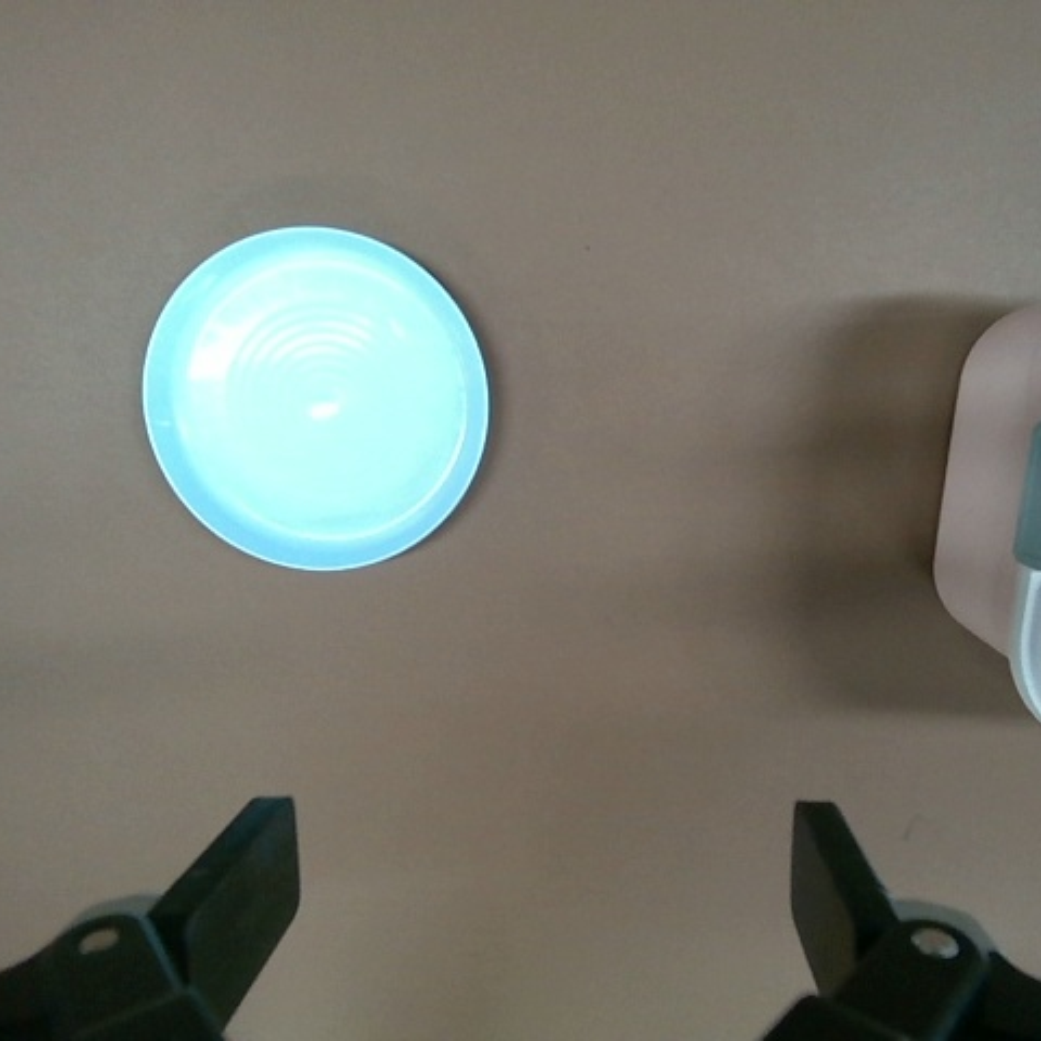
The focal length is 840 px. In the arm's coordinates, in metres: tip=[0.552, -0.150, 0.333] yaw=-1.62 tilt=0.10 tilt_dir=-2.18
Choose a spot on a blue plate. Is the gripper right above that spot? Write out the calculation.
Blue plate: pixel (317, 384)
Where the gripper would land: (530, 555)
Offset right in the picture ≈ -0.116 m
Offset up in the picture ≈ 0.101 m
Picture right, in the arm's axes = (cos(yaw), sin(yaw)) = (cos(-1.62), sin(-1.62)) = (-0.049, -0.999)
Picture up, in the arm's axes = (-sin(yaw), cos(yaw)) = (0.999, -0.049)
Move = offset right * picture right + offset up * picture up = -0.116 * (-0.049, -0.999) + 0.101 * (0.999, -0.049) = (0.107, 0.111) m
Target = tip + move = (0.552, -0.150) + (0.107, 0.111) = (0.659, -0.039) m
Length of the move = sqrt(0.107^2 + 0.111^2) = 0.154 m
Lined up (within 0.02 m)? 0.154 >= 0.02, so no
